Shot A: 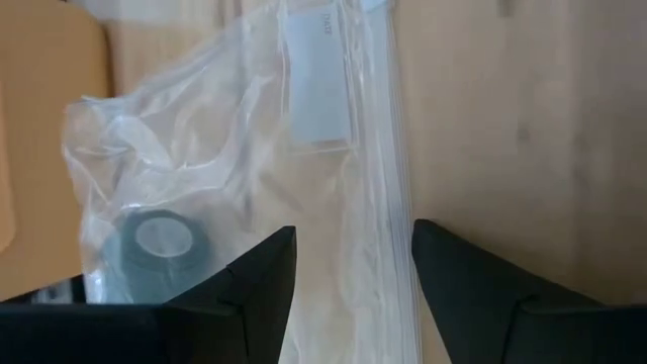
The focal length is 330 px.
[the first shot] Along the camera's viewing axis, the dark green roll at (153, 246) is 0.211 metres out.
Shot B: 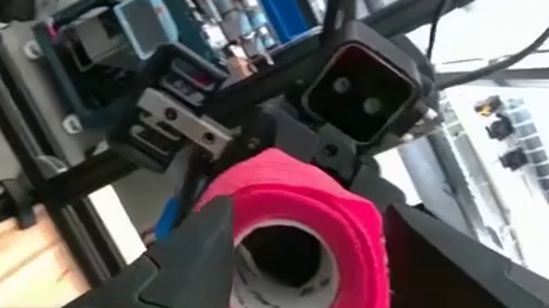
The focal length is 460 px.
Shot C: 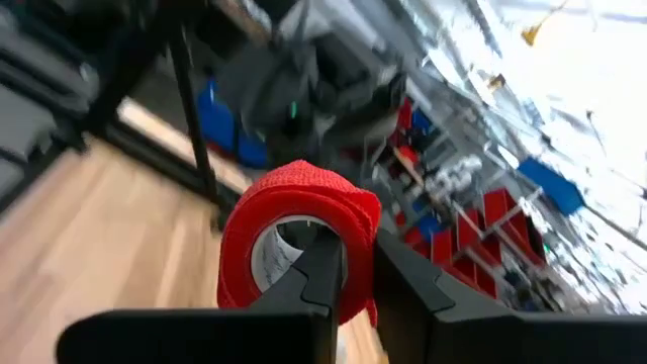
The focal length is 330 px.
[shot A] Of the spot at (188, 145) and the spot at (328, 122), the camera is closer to the spot at (328, 122).
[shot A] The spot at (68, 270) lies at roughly 0.277 metres from the camera.
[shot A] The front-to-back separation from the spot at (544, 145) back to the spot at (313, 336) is 0.061 metres.
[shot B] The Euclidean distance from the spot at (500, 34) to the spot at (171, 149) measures 3.591 metres.
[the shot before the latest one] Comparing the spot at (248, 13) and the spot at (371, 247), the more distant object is the spot at (248, 13).
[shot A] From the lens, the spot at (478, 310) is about 0.071 metres away.
